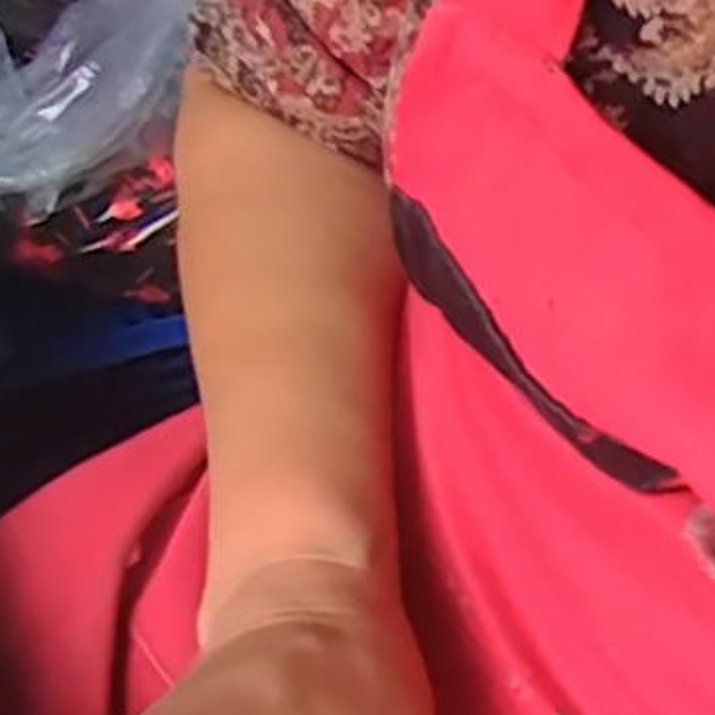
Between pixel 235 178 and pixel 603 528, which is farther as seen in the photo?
pixel 235 178

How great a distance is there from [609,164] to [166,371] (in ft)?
2.107

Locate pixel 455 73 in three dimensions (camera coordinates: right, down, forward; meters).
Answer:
(0.019, -0.054, 0.212)

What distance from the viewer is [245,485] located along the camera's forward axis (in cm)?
27.6

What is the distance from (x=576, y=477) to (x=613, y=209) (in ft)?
0.253

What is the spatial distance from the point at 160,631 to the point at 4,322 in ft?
1.244

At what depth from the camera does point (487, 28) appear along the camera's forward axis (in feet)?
0.666

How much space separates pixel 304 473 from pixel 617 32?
0.129 metres

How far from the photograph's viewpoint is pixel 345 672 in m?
0.222

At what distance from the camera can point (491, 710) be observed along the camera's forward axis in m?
0.250

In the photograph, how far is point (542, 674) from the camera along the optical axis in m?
0.247

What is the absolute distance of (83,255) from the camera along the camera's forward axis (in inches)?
28.82

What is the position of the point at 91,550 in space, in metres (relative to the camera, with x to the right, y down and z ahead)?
(-0.106, 0.078, 0.446)

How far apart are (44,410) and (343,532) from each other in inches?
21.08

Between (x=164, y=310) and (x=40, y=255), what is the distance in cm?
9.3

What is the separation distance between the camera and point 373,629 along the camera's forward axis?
237 mm

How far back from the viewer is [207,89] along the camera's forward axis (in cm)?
38.5

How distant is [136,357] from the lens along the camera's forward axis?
785 mm

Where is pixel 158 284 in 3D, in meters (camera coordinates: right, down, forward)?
(-0.133, -0.048, 0.764)
